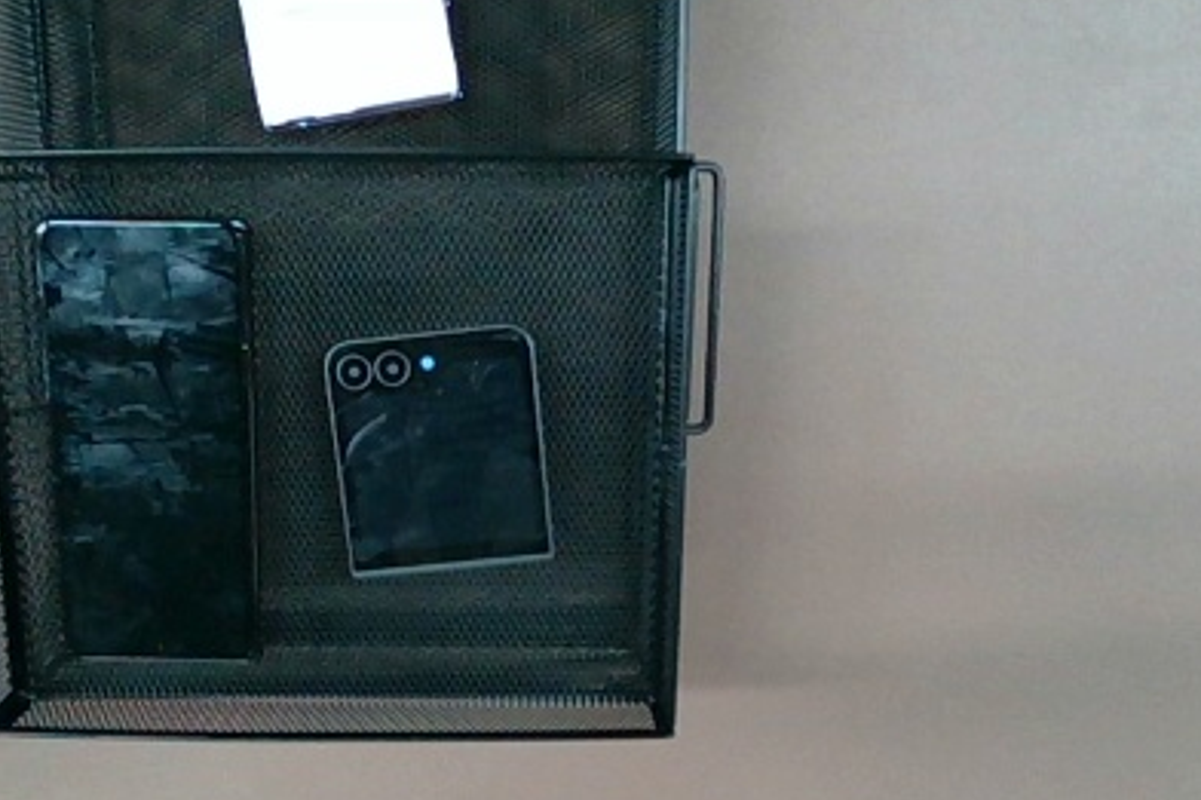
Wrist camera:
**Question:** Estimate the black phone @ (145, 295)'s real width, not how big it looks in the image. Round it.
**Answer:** 3 inches wide.

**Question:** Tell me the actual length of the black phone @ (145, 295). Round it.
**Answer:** Best guess, 6 inches.

